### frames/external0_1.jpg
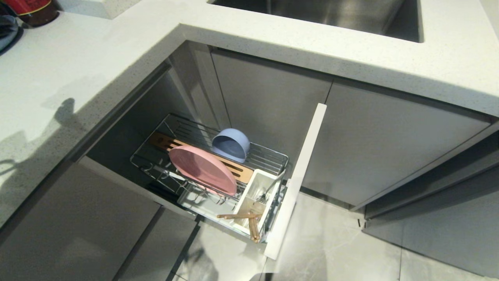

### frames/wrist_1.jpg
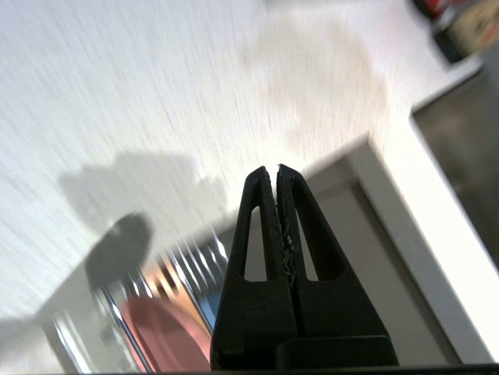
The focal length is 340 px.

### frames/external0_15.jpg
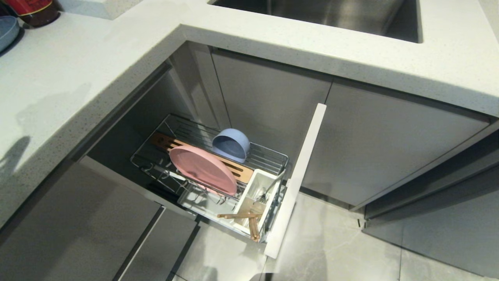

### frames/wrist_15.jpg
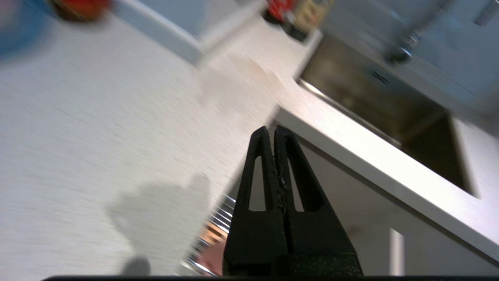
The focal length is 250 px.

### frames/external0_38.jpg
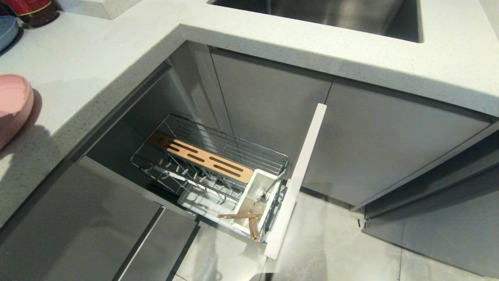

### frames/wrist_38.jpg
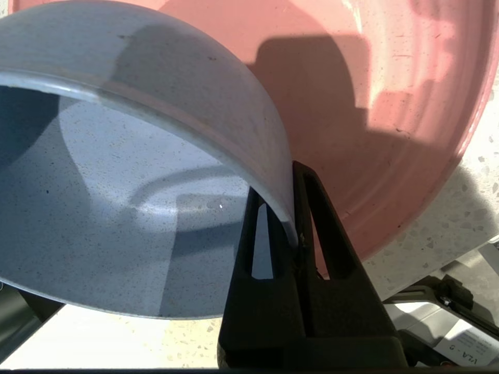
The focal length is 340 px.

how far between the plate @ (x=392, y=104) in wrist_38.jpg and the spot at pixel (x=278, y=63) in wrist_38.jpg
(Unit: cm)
5.1 cm
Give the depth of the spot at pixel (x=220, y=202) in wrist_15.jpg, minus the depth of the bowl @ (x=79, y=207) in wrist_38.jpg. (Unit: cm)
13.3 cm
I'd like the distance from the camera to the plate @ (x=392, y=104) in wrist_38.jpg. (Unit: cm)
13.2 cm
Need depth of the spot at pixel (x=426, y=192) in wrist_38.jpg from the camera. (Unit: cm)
12.3 cm
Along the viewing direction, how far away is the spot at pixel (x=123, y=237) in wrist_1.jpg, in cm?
20.7 cm
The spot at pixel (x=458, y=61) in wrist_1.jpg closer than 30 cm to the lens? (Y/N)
N
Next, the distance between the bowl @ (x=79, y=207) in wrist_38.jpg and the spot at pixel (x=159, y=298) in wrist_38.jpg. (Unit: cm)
6.1 cm
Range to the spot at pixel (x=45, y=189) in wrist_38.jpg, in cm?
16.2 cm
